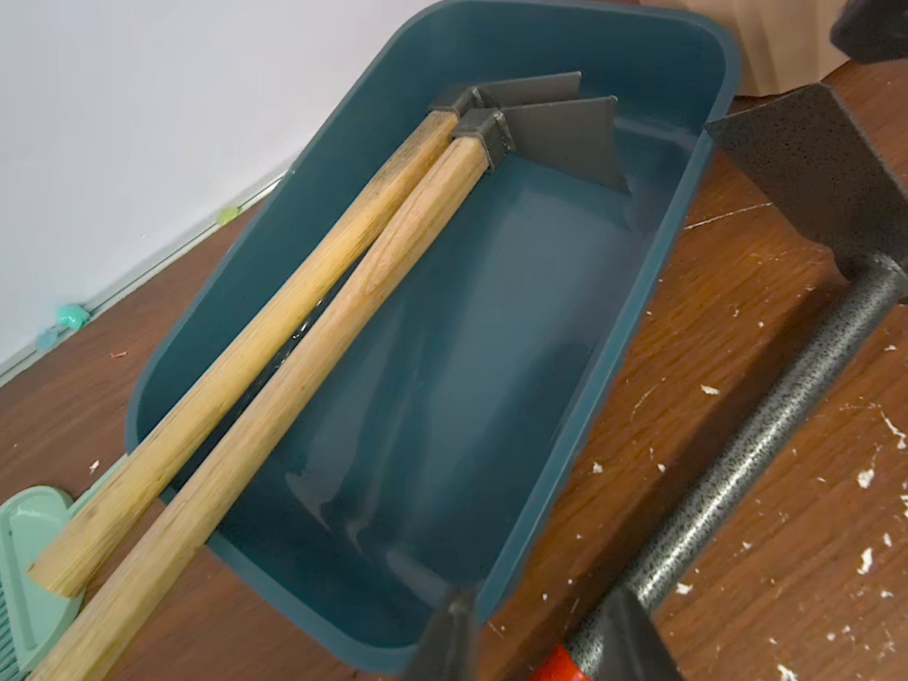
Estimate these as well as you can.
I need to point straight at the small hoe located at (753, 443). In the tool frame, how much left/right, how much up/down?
You'd move 9.9 centimeters right and 6.9 centimeters down.

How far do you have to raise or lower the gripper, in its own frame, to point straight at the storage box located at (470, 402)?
You'd move 10.0 centimeters down.

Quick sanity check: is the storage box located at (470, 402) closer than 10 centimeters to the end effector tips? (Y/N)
N

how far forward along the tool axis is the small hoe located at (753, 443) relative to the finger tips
Around 12.0 centimeters forward.

